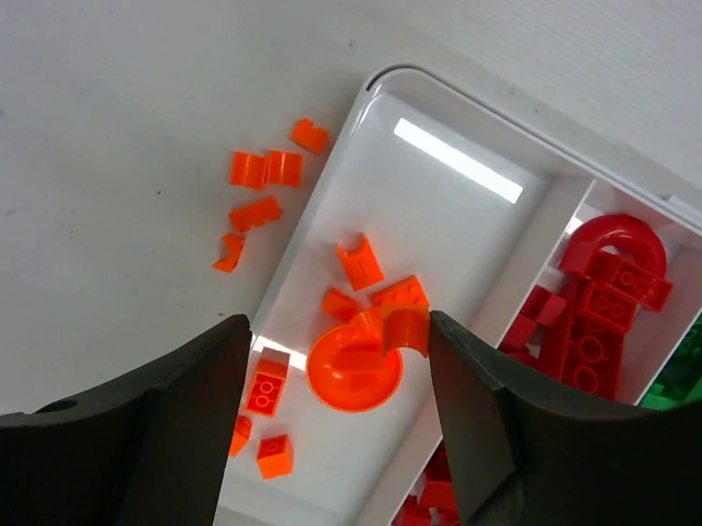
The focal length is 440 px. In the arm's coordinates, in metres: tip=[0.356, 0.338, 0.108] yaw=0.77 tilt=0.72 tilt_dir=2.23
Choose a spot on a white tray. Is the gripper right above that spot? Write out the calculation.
White tray: at (428, 172)
Where the gripper would land: (330, 282)
Offset right in the picture ≈ 0.047 m
Offset up in the picture ≈ 0.053 m
Picture right, in the arm's axes = (cos(yaw), sin(yaw)) = (cos(0.77), sin(0.77)) = (0.718, 0.696)
Picture up, in the arm's axes = (-sin(yaw), cos(yaw)) = (-0.696, 0.718)
Move = offset right × picture right + offset up × picture up = 0.047 × (0.718, 0.696) + 0.053 × (-0.696, 0.718) = (-0.003, 0.071) m
New position = tip + move = (0.356, 0.338) + (-0.003, 0.071) = (0.353, 0.409) m
Distance to move = √((-0.003)² + 0.071²) = 0.071 m
Lined up (within 0.02 m)? 0.071 ≥ 0.02, so no
